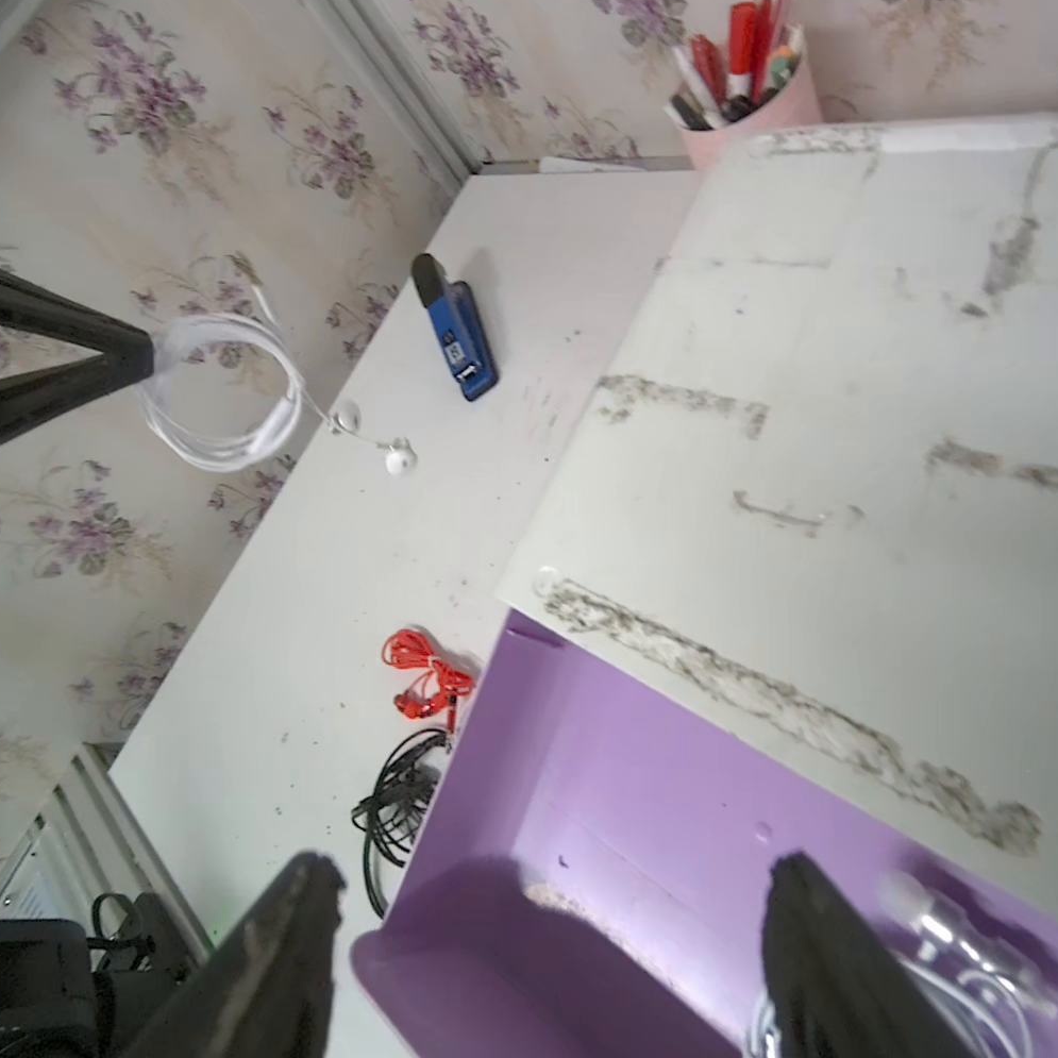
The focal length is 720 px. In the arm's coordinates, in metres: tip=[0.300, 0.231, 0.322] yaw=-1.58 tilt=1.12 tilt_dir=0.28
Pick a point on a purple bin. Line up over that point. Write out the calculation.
Purple bin: at (560, 963)
Going straight down, the gripper lands at: (748, 937)
Gap right in the image ≈ -0.094 m
Gap up in the image ≈ -0.003 m
Image right, in the arm's axes = (cos(yaw), sin(yaw)) = (cos(-1.58), sin(-1.58)) = (-0.009, -1.000)
Image up, in the arm's axes = (-sin(yaw), cos(yaw)) = (1.000, -0.009)
Move = gap right × image right + gap up × image up = -0.094 × (-0.009, -1.000) + (-0.003) × (1.000, -0.009) = (-0.002, 0.094) m
Target = tip + move = (0.300, 0.231) + (-0.002, 0.094) = (0.298, 0.325) m
Length of the move = √((-0.002)² + 0.094²) = 0.094 m
Lined up before moving (within 0.02 m)? 0.094 ≥ 0.02, so no
